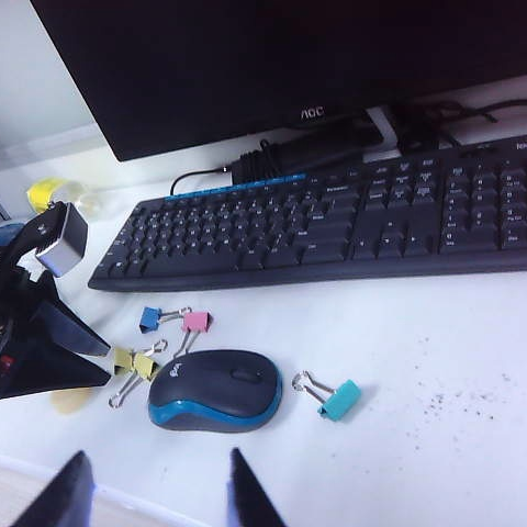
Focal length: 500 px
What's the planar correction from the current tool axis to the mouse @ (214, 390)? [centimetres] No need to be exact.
1 cm to the right and 16 cm down.

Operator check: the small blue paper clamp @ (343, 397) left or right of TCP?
Right.

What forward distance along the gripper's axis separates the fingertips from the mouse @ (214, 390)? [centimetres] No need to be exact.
17 cm.

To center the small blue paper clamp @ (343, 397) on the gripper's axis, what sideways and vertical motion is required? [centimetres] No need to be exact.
9 cm to the right and 15 cm down.

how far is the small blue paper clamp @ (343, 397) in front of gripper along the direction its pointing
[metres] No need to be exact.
0.16 m.

